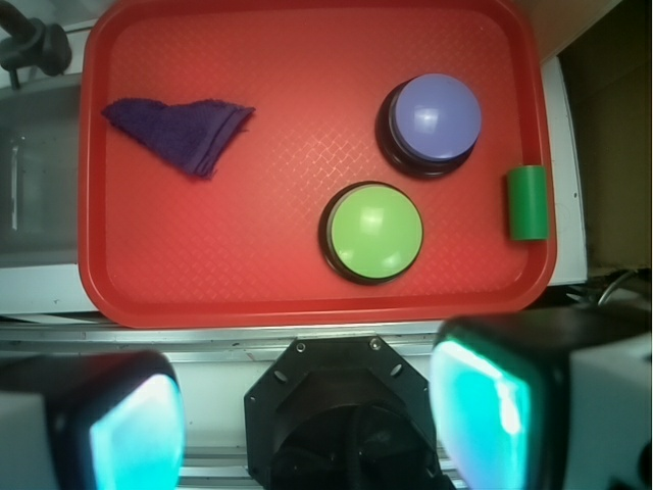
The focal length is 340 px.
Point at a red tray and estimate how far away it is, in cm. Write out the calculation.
Pixel: (204, 276)
Edges: (80, 164), (550, 164)
Size in the image = 550 - 80 = 470 px
True size ~ 40.6 cm
Depth = focal length * true size / size in the image = 340 * 40.6 / 470 = 29.4 cm
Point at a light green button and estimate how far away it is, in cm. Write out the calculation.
Pixel: (372, 232)
Edges: (350, 192), (402, 270)
Size in the image = sqrt((402 - 350)**2 + (270 - 192)**2) = 94 px
True size ~ 7.2 cm
Depth = focal length * true size / size in the image = 340 * 7.2 / 94 = 26.0 cm
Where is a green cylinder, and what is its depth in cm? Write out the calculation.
Pixel: (529, 201)
Edges: (525, 165), (529, 240)
Size in the image = sqrt((529 - 525)**2 + (240 - 165)**2) = 75 px
True size ~ 6.2 cm
Depth = focal length * true size / size in the image = 340 * 6.2 / 75 = 28.1 cm
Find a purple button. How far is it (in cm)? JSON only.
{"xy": [435, 118], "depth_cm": 26.1}
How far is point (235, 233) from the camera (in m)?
0.289
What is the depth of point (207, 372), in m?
0.283
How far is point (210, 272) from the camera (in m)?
0.286
